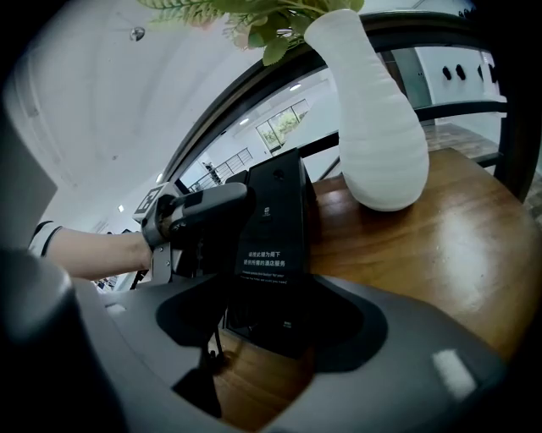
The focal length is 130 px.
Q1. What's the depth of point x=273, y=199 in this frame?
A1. 12.1 cm

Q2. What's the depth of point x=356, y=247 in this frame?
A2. 15.0 cm

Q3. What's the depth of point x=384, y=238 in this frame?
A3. 13.3 cm

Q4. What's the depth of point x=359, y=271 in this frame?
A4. 12.7 cm

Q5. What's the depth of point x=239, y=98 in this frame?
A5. 27.7 cm

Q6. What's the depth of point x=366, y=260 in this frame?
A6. 13.1 cm

